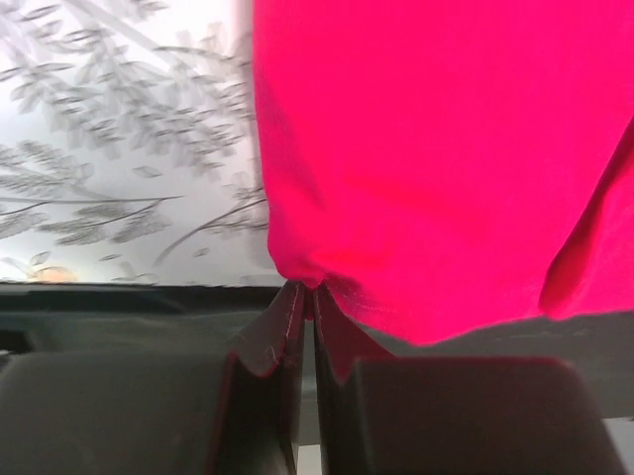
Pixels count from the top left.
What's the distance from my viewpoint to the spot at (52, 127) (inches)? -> Maybe 4.0 in.
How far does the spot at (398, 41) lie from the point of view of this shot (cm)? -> About 9.8 cm.
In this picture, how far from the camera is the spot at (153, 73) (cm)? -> It's about 9.6 cm away.
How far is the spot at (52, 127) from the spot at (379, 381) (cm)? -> It comes to 10.6 cm.
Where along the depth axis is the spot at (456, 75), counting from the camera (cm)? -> Depth: 10.4 cm.
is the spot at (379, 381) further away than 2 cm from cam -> Yes
